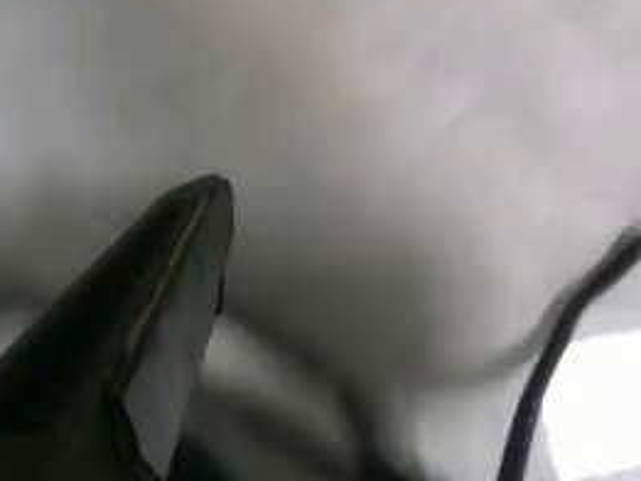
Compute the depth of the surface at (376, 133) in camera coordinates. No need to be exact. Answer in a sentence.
The surface at (376, 133) is at a depth of 818 millimetres.
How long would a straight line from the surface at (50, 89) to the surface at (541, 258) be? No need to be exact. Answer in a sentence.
The actual distance between the surface at (50, 89) and the surface at (541, 258) is close to 522 millimetres.
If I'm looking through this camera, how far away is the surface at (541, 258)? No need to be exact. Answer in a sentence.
Measured from the camera, the surface at (541, 258) is 799 millimetres away.
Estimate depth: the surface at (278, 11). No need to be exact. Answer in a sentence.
The z-distance from the camera to the surface at (278, 11) is 824 millimetres.
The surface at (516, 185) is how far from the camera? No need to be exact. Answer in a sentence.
The surface at (516, 185) lies at roughly 800 millimetres from the camera.
